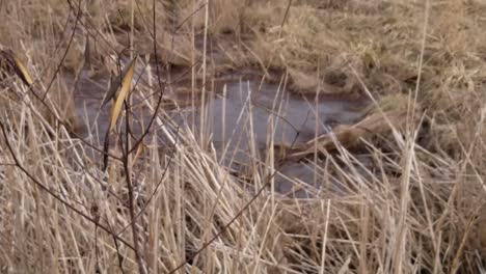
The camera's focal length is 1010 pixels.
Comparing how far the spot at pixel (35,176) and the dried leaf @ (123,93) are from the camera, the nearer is the dried leaf @ (123,93).
